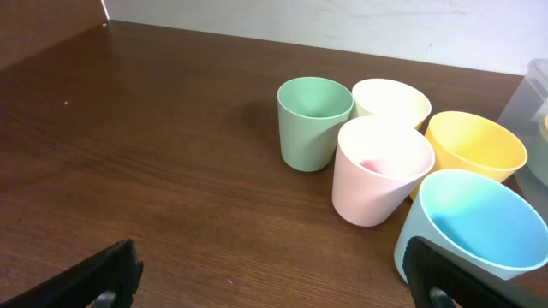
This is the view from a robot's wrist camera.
Exercise: find the lateral displacement from the fingertips to the green cup at pixel 314,98. Give it in centimeters. Answer: Right 4.4 centimetres.
Quick one: lateral offset from the jaws to the round blue plastic cup at pixel 471,215 in centimeters? Answer: Right 15.7 centimetres.
how far left-right is the soft pink plastic cup at pixel 385,157 relative to the hand
Give it in centimeters. Answer: Right 10.8 centimetres.
how far forward along the approach axis is the soft pink plastic cup at pixel 385,157 relative to the finger tips
Give it in centimeters. Answer: About 17.1 centimetres.
